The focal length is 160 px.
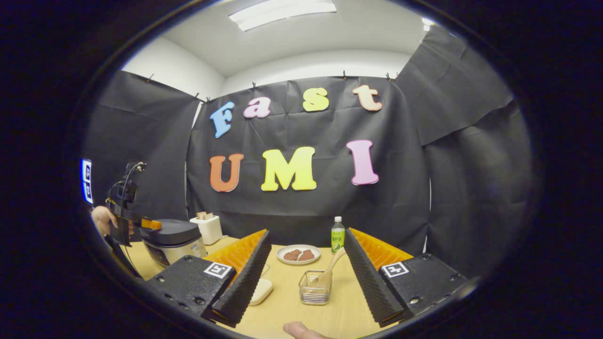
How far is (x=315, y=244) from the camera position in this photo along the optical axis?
85.4 centimetres

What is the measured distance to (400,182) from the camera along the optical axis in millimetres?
826

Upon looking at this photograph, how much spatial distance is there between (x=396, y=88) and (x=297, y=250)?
147.3cm

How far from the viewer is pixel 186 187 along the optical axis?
99.4cm

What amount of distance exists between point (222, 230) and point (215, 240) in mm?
239

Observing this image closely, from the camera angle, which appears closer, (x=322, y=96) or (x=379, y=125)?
(x=379, y=125)

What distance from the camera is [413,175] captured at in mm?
801

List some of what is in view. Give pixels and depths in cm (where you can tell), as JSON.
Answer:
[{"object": "rice cooker", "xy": [172, 240]}, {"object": "chopstick holder", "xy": [315, 286], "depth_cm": 28.7}]

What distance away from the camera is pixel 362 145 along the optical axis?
0.909 m

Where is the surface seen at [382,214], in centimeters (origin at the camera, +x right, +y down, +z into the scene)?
(48.4, 29.7, 82.6)

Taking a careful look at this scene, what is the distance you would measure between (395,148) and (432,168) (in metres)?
0.302

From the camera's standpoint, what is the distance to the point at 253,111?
3.575ft

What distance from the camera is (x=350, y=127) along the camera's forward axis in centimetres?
95.1

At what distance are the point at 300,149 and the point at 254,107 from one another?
1.946ft

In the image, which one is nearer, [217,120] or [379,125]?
[379,125]

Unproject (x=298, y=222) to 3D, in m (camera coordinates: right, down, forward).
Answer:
(-0.039, 0.351, 0.896)

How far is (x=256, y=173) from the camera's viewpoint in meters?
1.002
